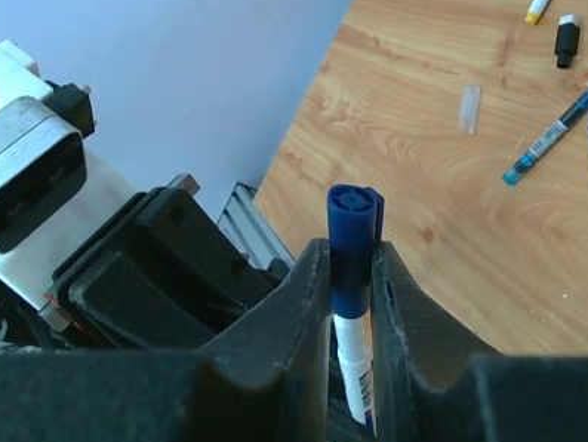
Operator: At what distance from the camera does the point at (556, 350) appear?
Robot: About 0.348 metres.
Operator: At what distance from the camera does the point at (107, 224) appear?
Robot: About 0.237 metres.
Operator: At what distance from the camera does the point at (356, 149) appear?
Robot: About 0.614 metres.
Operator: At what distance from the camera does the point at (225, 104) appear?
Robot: About 0.800 metres.
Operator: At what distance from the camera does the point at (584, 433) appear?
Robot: About 0.031 metres.
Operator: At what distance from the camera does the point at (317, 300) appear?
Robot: About 0.105 metres.
